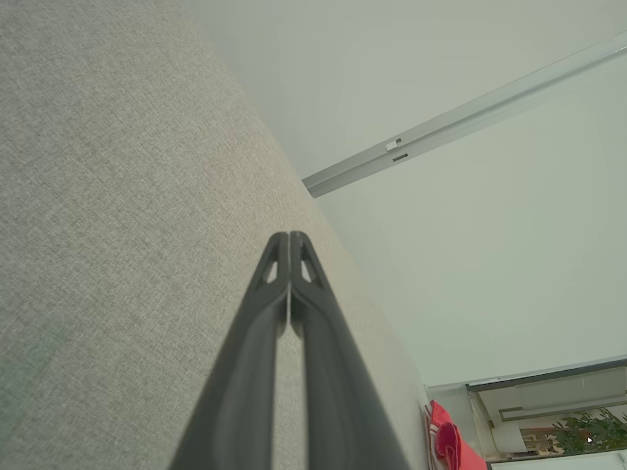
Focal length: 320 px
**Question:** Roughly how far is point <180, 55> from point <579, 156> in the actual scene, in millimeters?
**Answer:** 851 millimeters or so.

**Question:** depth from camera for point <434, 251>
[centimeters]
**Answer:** It's about 94.2 centimeters away.

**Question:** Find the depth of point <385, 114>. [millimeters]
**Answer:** It's 710 millimeters away.

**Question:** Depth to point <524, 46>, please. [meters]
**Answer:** 0.602 meters from the camera.

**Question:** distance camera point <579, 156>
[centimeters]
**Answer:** Depth: 74.2 centimeters.

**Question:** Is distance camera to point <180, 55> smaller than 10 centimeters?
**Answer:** nope

